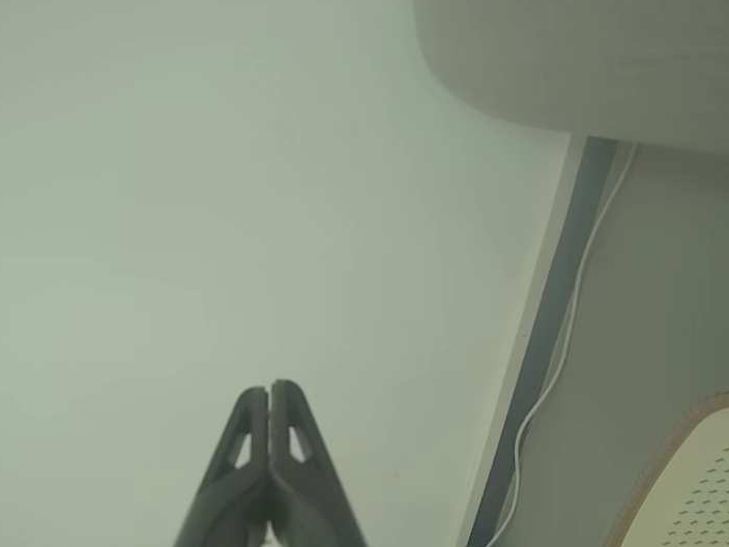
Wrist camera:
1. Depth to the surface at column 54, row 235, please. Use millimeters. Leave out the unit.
578
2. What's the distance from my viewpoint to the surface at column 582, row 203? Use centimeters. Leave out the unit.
77.2
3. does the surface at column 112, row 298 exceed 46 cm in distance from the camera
yes
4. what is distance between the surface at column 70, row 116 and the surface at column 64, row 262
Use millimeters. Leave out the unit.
173
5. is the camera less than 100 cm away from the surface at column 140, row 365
yes
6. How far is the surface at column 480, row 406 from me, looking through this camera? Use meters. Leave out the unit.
0.866
